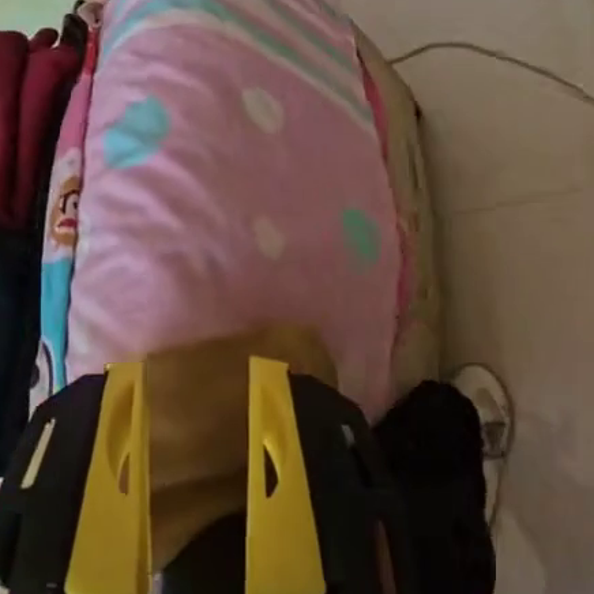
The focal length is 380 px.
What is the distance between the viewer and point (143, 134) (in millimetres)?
240

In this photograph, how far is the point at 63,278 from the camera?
0.803ft

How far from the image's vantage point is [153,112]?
0.24 meters

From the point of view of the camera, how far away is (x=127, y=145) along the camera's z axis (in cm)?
24.0

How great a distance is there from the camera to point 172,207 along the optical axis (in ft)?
0.76

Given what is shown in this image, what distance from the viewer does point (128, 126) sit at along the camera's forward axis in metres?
0.24

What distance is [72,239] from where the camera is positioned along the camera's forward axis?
0.817 feet

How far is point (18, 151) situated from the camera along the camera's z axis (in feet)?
1.06
